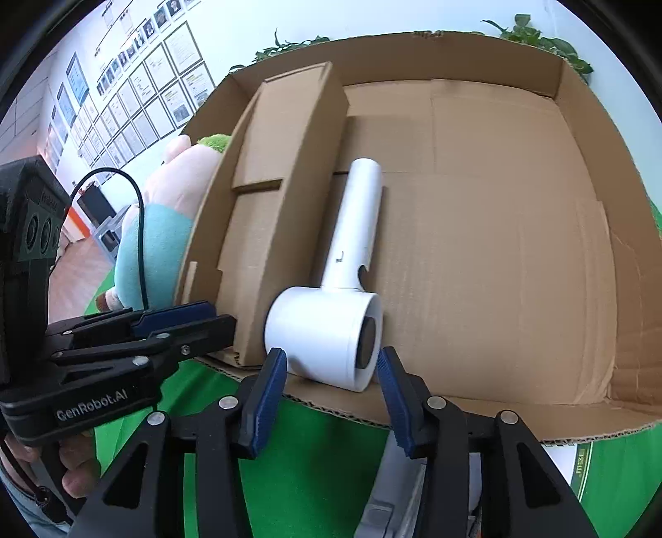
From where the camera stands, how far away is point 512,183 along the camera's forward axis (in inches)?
6.01

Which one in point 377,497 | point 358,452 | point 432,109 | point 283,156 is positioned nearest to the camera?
point 377,497

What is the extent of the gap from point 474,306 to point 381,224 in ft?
0.29

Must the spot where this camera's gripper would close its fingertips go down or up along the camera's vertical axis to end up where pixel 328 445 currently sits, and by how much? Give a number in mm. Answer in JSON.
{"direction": "down", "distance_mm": 65}

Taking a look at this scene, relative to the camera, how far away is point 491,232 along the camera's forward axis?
150 millimetres

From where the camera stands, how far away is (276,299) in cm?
14.5

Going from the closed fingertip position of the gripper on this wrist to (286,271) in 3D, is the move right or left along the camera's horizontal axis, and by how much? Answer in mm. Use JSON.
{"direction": "left", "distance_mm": 27}

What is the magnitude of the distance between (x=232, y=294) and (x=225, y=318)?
1.37 inches

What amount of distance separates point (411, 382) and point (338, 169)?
0.18 m

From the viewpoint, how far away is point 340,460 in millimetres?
132

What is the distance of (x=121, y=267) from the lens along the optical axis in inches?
5.49

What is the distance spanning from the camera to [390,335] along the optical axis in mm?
154

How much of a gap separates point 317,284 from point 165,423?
12.9 centimetres

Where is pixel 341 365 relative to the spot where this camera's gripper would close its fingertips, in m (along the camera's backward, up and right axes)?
(0.017, 0.000, 0.004)

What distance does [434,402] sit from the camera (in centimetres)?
7.5

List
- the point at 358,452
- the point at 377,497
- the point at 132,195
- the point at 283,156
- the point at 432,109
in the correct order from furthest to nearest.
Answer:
the point at 132,195
the point at 432,109
the point at 283,156
the point at 358,452
the point at 377,497

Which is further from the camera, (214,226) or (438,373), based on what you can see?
(214,226)

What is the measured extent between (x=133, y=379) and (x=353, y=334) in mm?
97

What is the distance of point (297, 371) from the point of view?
12.6 centimetres

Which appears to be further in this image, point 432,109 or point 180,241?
point 432,109

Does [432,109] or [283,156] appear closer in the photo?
[283,156]

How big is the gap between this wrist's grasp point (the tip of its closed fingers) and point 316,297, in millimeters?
31

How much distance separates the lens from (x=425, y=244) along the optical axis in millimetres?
165

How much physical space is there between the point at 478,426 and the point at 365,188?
147 millimetres

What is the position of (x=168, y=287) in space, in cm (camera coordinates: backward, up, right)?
(-15.2, -0.1, -11.2)

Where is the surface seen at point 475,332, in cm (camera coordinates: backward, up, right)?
(-13.6, -2.9, 8.9)

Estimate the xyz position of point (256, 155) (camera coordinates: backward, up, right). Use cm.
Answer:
(-17.3, 10.1, -5.7)
